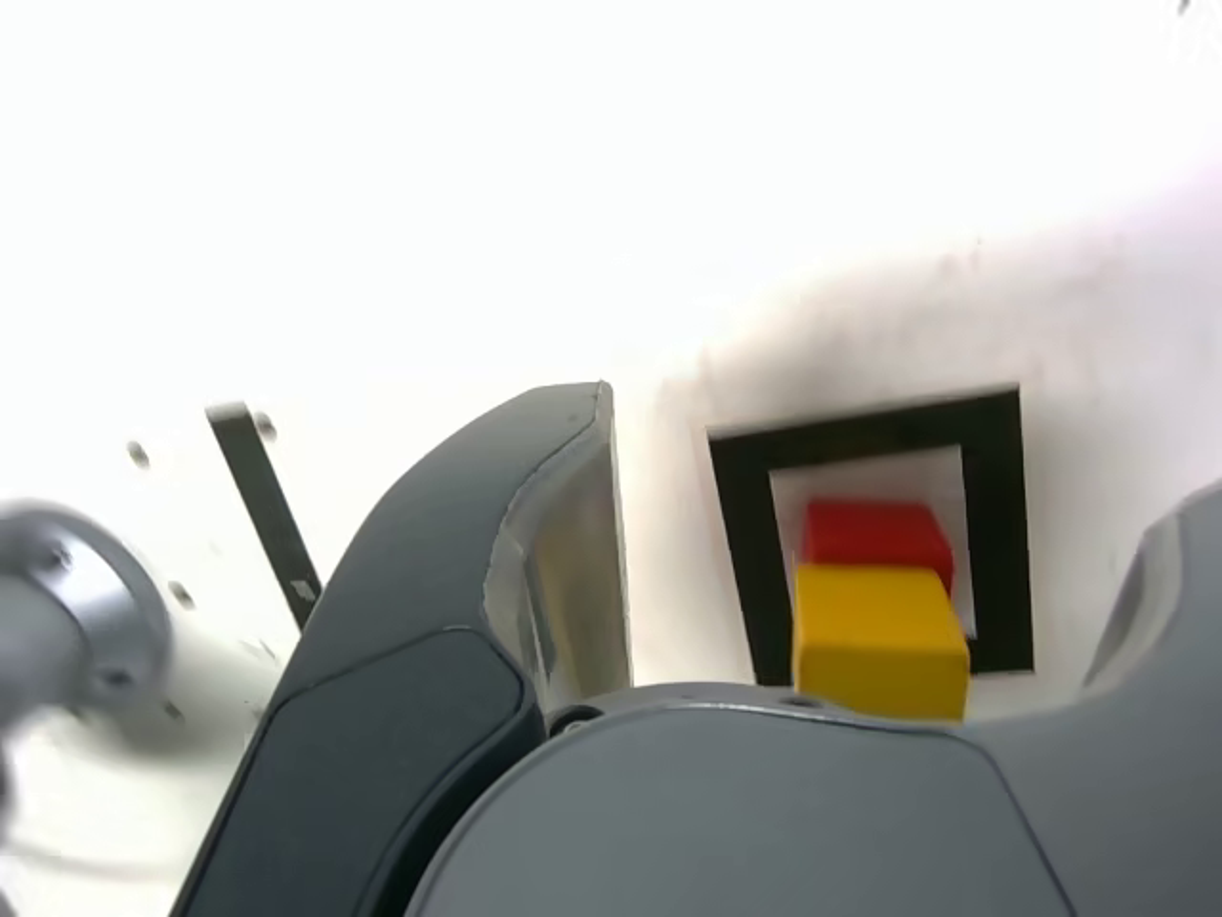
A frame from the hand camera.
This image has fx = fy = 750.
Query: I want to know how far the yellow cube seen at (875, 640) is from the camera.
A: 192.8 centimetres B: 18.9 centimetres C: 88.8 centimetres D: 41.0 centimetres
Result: B: 18.9 centimetres
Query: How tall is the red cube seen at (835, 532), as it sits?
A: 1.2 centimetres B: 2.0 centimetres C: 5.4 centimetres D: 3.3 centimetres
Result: D: 3.3 centimetres
